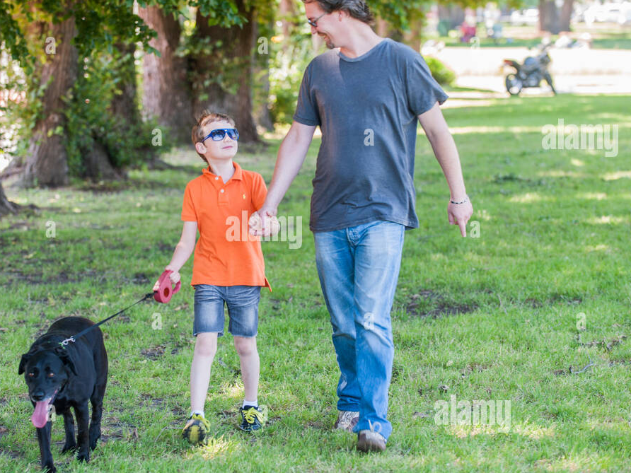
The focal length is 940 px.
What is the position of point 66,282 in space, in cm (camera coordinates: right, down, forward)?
(-223, 41, 831)

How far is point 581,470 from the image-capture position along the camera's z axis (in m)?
4.27

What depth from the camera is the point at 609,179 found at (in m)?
13.7

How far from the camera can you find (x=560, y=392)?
5362 millimetres

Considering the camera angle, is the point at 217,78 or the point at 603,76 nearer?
the point at 217,78

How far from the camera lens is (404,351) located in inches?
244

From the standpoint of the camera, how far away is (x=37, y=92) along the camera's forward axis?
14.0 metres

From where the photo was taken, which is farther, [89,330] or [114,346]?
[114,346]

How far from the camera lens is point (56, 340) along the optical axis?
4.23 m

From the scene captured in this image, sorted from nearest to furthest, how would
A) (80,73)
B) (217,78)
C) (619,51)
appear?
1. (80,73)
2. (217,78)
3. (619,51)

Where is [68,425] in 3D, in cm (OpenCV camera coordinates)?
(-121, 93, 453)

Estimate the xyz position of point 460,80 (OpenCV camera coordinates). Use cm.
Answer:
(691, -745, 4552)

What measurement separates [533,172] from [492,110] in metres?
14.4

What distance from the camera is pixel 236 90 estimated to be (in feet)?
65.6

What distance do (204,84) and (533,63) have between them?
19.7 metres

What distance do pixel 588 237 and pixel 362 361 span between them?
5.86 meters

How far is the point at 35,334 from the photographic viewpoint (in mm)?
6678

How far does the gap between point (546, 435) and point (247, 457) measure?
4.92ft

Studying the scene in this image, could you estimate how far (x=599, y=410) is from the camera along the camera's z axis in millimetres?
5050

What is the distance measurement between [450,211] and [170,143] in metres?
13.7

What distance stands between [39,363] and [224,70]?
16.2 metres

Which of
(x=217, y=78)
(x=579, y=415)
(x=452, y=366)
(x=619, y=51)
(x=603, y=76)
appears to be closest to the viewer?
(x=579, y=415)

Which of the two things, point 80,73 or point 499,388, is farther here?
point 80,73
